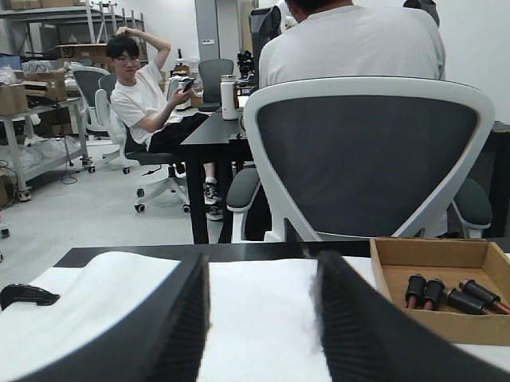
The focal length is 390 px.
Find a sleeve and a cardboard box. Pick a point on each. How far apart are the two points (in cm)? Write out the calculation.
Sleeve: pixel (128, 111), depth ≈ 231.7 cm
Cardboard box: pixel (452, 262), depth ≈ 52.7 cm
Offset across the image ≈ 111.6 cm
Depth offset = 231.7 − 52.7 = 179.0 cm
Straight-line distance = √(offset across the image² + depth offset²) = √(111.6² + 179.0²) = 210.9 cm
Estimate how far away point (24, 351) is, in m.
0.418
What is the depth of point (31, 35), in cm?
556.1
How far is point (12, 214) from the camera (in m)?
2.818
